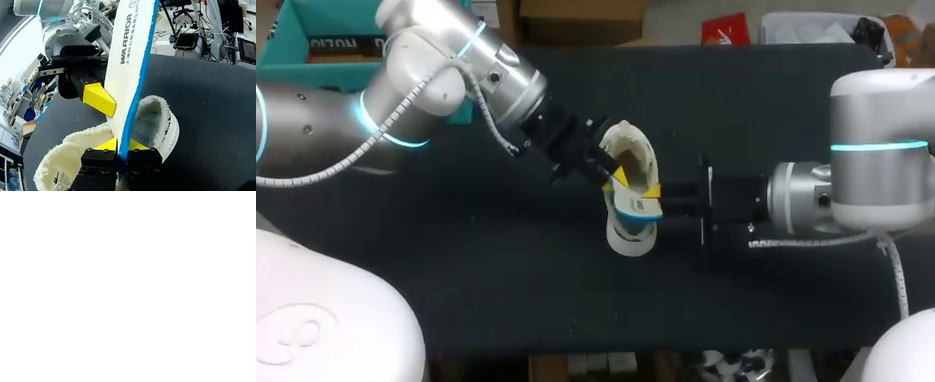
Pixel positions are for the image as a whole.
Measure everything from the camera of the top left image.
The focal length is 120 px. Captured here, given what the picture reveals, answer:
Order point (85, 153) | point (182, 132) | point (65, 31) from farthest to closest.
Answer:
point (65, 31) > point (182, 132) > point (85, 153)

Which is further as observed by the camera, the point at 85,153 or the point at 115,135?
the point at 115,135

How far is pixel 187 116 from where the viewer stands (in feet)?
0.542

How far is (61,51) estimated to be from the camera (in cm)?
15.1

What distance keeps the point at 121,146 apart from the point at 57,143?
0.980ft

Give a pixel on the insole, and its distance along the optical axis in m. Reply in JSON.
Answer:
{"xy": [132, 48], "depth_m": 0.101}

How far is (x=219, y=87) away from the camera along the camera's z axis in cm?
15.7

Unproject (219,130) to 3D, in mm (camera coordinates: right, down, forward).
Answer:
(131, 49, 125)

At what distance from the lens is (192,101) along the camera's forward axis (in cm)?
17.4

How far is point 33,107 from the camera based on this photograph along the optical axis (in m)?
0.993

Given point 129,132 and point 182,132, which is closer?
point 129,132

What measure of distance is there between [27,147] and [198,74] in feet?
2.494

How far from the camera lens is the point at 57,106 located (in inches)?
17.03

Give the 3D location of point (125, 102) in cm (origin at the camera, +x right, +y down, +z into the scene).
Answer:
(-0.2, 0.7, 10.6)

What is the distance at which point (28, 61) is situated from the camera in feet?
9.665

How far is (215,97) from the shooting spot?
0.154 meters

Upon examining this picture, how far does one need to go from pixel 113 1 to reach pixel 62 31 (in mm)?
5579

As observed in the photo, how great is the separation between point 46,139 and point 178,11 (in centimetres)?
270.9
